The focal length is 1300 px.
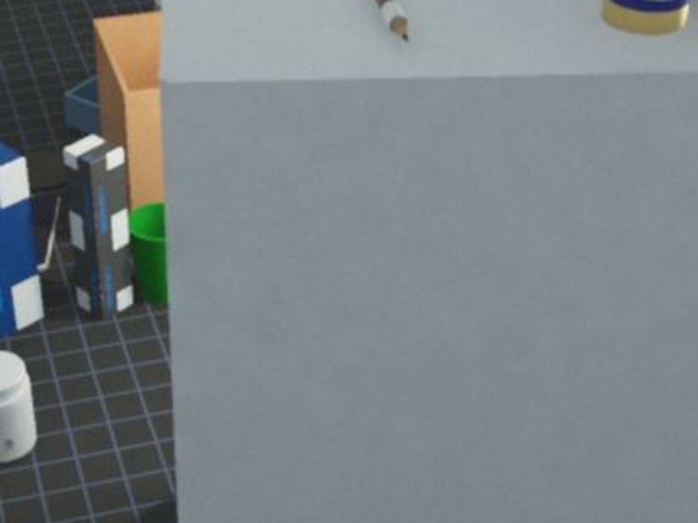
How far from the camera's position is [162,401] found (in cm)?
135.4

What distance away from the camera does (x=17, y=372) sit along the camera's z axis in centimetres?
123.0

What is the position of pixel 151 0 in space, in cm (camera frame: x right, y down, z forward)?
(-32.6, -43.3, 215.2)

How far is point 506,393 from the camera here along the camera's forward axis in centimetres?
92.6

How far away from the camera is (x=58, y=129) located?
179.9 cm

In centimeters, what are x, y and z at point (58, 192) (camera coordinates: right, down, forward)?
(-37.7, -9.0, 166.9)

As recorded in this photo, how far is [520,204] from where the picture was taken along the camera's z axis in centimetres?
83.3

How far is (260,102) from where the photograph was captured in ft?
2.533

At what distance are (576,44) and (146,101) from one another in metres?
0.732

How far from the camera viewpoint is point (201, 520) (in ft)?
3.198

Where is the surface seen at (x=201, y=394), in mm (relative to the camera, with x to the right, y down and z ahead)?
(-103, 93, 901)

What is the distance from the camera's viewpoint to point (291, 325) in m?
0.873

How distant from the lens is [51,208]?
5.331 feet
